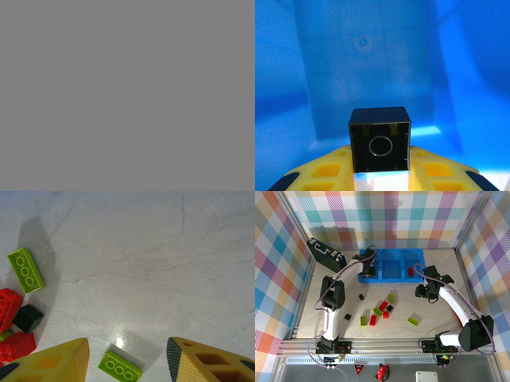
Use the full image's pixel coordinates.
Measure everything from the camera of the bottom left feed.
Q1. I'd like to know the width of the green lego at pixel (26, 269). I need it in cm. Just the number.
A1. 3.4

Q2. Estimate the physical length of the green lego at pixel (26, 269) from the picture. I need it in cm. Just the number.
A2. 6.4

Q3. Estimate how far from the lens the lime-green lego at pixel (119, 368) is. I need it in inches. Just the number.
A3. 9.5

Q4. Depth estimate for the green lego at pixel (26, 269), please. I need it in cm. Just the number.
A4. 23.7

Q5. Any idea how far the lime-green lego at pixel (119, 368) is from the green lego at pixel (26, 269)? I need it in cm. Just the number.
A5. 20.9

